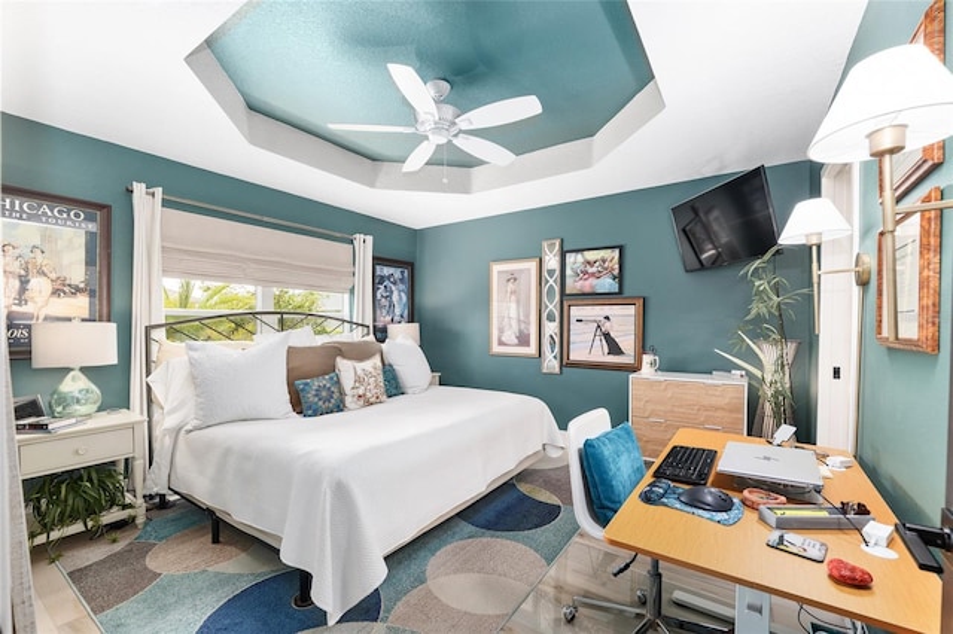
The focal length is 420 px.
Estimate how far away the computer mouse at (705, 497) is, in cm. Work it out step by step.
Endpoints: (679, 493), (733, 505)
True span ≈ 16.8 cm
Span in the image = √((733 − 679)² + (505 − 493)²) = 55 px
Depth = focal length × true span / span in the image = 420 × 16.8 / 55 = 128.3 cm
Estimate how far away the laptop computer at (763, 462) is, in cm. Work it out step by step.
Endpoints: (718, 462), (822, 477)
True span ≈ 36.4 cm
Span in the image = √((822 − 718)² + (477 − 462)²) = 105 px
Depth = focal length × true span / span in the image = 420 × 36.4 / 105 = 145.6 cm
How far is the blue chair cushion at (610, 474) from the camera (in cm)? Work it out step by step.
Endpoints: (587, 439), (608, 523)
True span ≈ 33.5 cm
Span in the image = √((608 − 587)² + (523 − 439)²) = 87 px
Depth = focal length × true span / span in the image = 420 × 33.5 / 87 = 161.7 cm
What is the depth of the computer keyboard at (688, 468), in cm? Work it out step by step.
Endpoints: (659, 463), (712, 471)
True span ≈ 20.6 cm
Span in the image = √((712 − 659)² + (471 − 463)²) = 54 px
Depth = focal length × true span / span in the image = 420 × 20.6 / 54 = 160.2 cm
